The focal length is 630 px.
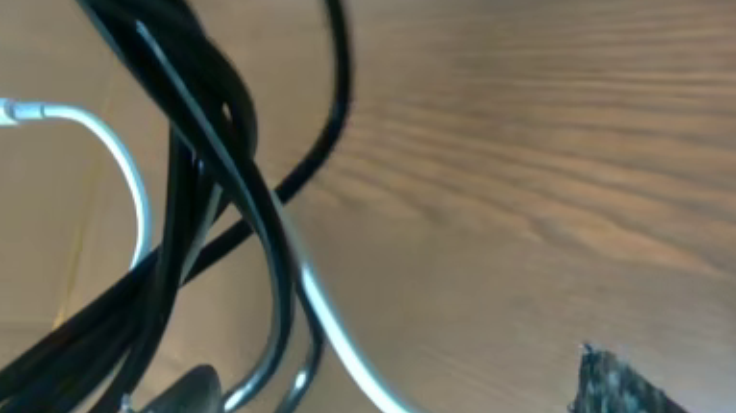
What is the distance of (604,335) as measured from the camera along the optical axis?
0.298 metres

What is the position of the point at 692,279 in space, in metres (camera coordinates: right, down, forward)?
(0.143, 0.032, 0.271)

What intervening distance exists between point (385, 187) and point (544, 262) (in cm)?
13.9

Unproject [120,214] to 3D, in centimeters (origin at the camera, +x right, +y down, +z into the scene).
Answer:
(-31.7, 1.0, 80.8)

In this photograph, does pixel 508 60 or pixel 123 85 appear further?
pixel 123 85

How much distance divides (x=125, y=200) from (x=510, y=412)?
2.039 ft

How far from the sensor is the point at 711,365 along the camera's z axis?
0.259m

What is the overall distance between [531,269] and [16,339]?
814mm

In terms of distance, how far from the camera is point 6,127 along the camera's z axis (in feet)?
2.764

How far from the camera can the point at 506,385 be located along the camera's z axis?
334 millimetres

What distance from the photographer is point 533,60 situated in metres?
0.355

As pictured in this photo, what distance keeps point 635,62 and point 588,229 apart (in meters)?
0.087

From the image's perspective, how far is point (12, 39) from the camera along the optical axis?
834 mm

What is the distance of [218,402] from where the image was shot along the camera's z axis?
9.3cm

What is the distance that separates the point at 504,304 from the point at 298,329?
0.193m

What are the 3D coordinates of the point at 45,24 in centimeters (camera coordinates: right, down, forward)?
(-44.1, -25.0, 85.5)

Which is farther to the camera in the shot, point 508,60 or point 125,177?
point 125,177

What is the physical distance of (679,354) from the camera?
270 mm

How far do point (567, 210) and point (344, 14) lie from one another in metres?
0.269

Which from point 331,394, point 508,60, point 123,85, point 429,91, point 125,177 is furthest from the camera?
point 123,85

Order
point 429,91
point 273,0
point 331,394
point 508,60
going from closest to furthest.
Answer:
point 508,60
point 429,91
point 331,394
point 273,0

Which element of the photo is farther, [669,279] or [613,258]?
[613,258]

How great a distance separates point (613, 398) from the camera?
3.18 inches
